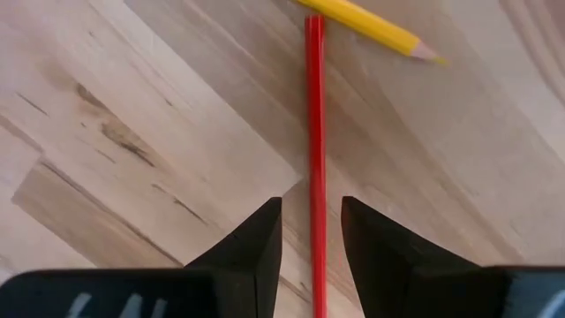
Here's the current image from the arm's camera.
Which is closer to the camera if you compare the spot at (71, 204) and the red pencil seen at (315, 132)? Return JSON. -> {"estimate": "red pencil seen at (315, 132)"}
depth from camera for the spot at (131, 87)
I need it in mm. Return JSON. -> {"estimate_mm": 132}
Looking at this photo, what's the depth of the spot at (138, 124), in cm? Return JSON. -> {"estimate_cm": 13.7}
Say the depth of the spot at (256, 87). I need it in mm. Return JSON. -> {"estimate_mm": 125}
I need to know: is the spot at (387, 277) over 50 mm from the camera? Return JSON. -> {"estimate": true}
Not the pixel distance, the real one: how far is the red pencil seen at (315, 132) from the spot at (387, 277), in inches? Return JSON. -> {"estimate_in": 2.8}
